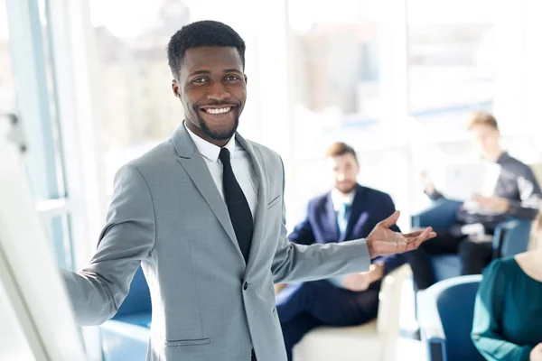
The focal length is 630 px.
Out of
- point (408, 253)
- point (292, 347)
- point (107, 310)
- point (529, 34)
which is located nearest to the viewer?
point (107, 310)

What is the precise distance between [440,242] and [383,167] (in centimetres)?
104

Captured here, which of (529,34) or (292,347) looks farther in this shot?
(529,34)

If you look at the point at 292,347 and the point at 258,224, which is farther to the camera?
the point at 292,347

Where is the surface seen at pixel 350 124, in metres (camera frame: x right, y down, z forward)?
(0.62, -0.44, 4.95)

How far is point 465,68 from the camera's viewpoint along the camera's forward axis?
4.98 m

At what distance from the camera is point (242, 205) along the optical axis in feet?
4.42

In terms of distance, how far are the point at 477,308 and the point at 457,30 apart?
10.7 ft

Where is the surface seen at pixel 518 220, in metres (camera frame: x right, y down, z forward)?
(1.45, 0.23, 3.66)

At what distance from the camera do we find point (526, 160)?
4691mm

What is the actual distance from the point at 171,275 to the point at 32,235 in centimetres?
88

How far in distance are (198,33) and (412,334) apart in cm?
298

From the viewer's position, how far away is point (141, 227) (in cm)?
123

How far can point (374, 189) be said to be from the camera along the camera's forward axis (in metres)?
3.33

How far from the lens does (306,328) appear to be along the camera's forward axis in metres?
3.05

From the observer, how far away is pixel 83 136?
3383 mm

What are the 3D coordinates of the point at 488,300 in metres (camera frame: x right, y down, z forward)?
(0.80, 0.44, 2.32)

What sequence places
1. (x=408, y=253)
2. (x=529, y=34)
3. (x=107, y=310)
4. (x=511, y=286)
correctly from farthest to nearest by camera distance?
(x=529, y=34) > (x=408, y=253) > (x=511, y=286) > (x=107, y=310)

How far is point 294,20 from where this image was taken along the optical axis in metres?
4.19

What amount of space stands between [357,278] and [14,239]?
9.28 ft

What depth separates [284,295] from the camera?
3180mm

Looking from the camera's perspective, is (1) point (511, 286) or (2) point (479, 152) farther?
(2) point (479, 152)

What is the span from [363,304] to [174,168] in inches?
79.7
